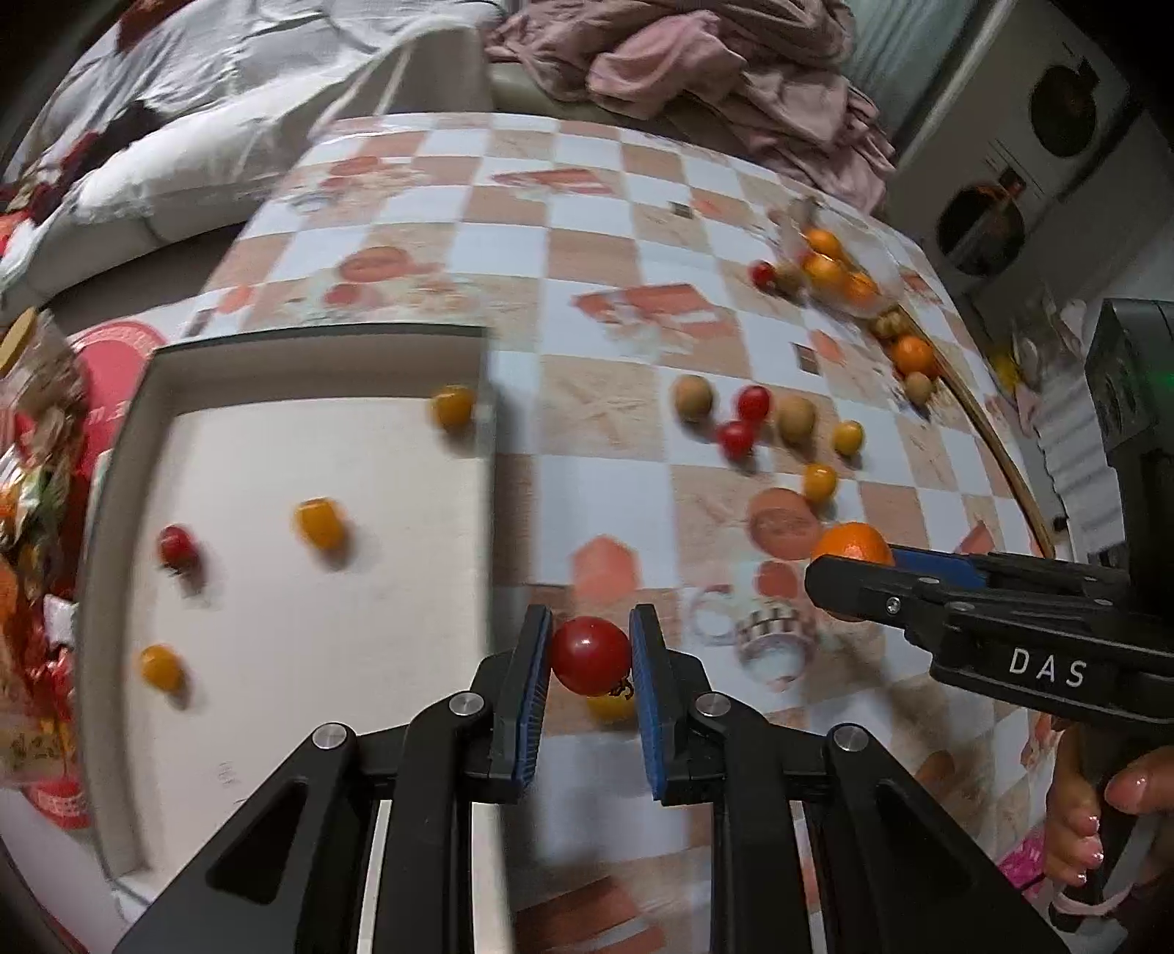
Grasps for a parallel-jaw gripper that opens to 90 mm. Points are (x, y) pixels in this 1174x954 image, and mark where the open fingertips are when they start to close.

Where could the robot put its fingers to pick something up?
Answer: [[781, 385], [781, 465]]

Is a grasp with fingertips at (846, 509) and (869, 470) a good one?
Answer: No

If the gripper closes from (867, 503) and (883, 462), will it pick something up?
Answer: No

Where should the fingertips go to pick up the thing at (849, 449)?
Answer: [[832, 470], [850, 417]]

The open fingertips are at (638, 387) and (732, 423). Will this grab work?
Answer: No

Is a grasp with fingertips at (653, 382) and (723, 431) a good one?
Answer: No

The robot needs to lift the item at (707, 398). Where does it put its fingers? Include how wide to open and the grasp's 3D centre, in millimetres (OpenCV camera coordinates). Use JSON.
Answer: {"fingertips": [[658, 445], [701, 366]], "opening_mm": 65, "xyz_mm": [49, -53, 236]}

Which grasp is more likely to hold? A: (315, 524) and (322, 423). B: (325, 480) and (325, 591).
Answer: B

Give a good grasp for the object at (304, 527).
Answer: [[300, 567], [359, 496]]

